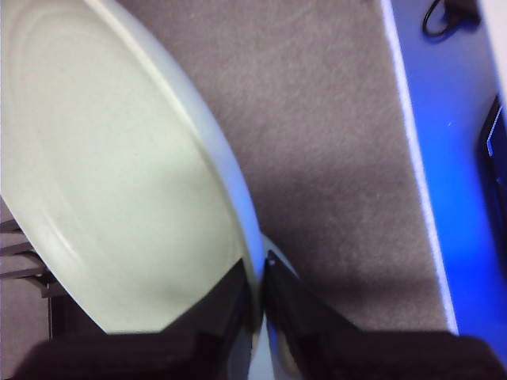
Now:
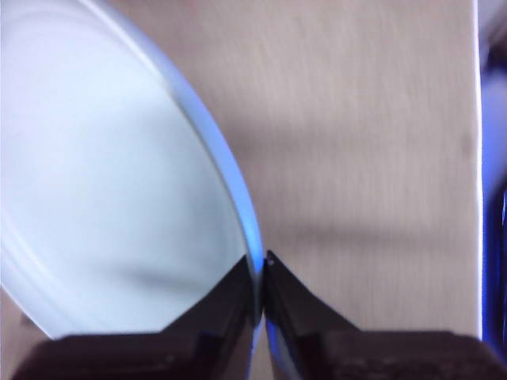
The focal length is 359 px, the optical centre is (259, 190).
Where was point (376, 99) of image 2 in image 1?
out of view
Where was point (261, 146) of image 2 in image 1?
[192, 66]
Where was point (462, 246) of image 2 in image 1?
[382, 89]
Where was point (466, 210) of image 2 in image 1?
[380, 54]
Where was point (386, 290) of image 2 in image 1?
[323, 158]
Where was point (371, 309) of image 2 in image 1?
[313, 181]
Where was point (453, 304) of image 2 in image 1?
[385, 147]
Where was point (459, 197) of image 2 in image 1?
[371, 44]
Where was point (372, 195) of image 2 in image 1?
[295, 72]
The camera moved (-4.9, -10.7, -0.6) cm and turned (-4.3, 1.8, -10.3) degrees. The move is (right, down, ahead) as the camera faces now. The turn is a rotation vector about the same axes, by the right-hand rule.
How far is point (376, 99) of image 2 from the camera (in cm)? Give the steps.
Same point in image 1: out of view, so can't triangulate
Depth by eye: about 27.6 cm
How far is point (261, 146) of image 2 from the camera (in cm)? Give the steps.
Same point in image 1: (192, 66)
Lens distortion: small
Without the rotation = (192, 66) rotated by (4.3, -1.8, 10.3) degrees = (205, 23)
Shift in y = 23 - 146 = -123 px
Pixels from centre = 23 - 190 = -167 px
Depth = (focal length * move down - pixels from centre * move ahead) / shift = (359 * (-10.7) - (-167) * (-0.6)) / (-123) = (-3841.3 - 100.2) / (-123) = -3941.5 / (-123) = 32.0 cm
